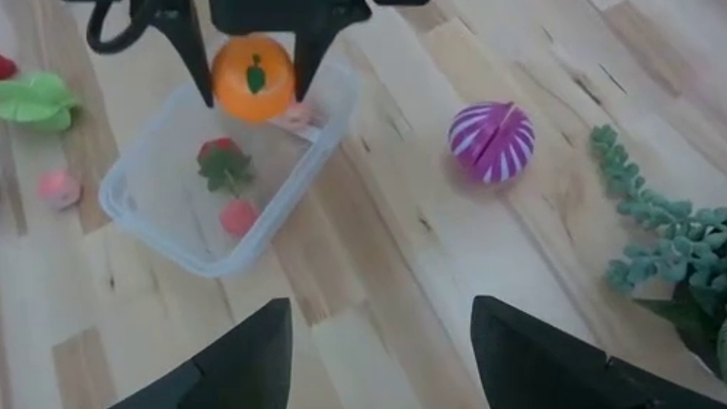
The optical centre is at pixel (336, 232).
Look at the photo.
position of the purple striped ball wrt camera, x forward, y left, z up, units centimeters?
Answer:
[29.6, -9.5, 6.4]
